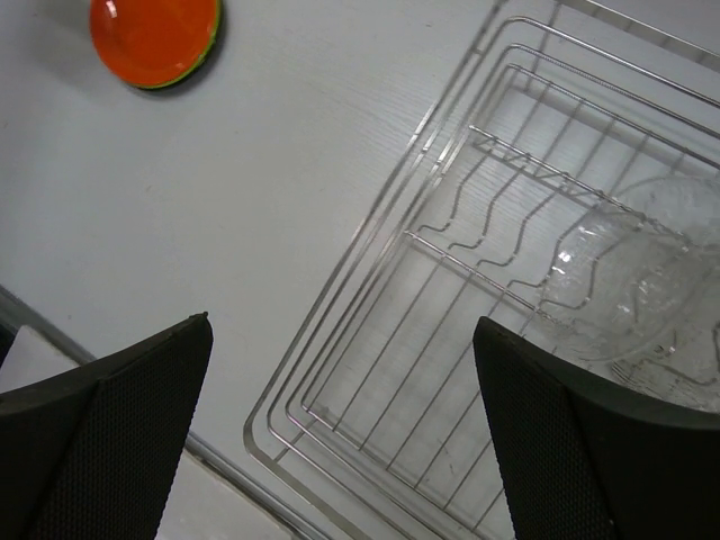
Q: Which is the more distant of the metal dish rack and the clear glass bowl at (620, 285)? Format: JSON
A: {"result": "metal dish rack"}
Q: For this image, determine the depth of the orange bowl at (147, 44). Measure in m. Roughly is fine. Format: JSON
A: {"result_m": 0.48}
